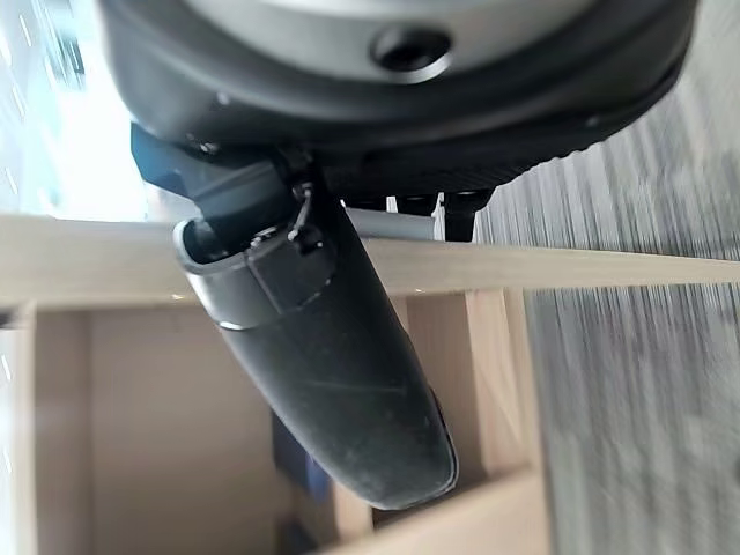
[request] Find the depth of the spot at column 345, row 466. Tell me briefly.
[reply] Roughly 8.0 cm from the viewpoint.
[request] From this vantage point, how far off is the spot at column 87, row 273? Tell me briefly.
[reply] Depth: 8.5 cm.
[request] Check the photo: how much farther is the spot at column 503, row 178 than the spot at column 268, row 315? Tell me briefly.
[reply] It's 2.5 cm farther away.
[request] What's the z-distance of the spot at column 275, row 370 from the camera? Tell me briefly.
[reply] It's about 6.5 cm away.
[request] Which has more distance from the camera: the spot at column 416, row 380 or the spot at column 534, row 415? Tell me briefly.
[reply] The farther one is the spot at column 534, row 415.
